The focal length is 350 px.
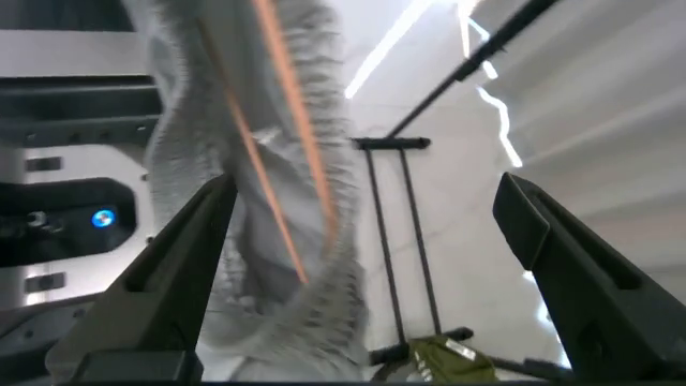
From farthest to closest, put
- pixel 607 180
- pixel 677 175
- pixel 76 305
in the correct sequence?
pixel 607 180
pixel 677 175
pixel 76 305

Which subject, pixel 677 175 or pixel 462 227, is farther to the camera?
pixel 462 227

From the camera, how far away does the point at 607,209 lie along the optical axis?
3.782 ft

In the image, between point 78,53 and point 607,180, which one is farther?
point 607,180

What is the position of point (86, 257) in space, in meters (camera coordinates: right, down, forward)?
(-0.220, 0.057, 0.298)

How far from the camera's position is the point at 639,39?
1.041 metres

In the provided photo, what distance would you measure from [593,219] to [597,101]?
404mm

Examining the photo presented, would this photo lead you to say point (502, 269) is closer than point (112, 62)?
No

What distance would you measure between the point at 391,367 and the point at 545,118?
1090 millimetres

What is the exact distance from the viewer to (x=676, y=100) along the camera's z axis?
0.963m

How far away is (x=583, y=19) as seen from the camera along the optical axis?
117.5cm

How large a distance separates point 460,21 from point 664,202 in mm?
1115

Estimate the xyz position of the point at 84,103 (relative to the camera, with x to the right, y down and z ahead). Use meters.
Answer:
(-0.248, -0.086, 0.334)

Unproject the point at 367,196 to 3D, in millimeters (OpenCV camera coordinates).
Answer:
(97, 17, 1230)

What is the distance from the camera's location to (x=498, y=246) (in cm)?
135.9

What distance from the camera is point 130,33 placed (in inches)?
13.73

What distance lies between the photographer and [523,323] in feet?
4.265

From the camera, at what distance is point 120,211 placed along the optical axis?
1.060 feet

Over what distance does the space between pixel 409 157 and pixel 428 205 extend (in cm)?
19.8

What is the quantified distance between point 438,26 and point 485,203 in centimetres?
83.4

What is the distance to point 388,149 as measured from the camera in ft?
4.319

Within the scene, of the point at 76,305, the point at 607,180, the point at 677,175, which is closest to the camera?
the point at 76,305

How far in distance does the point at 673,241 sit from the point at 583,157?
369 millimetres
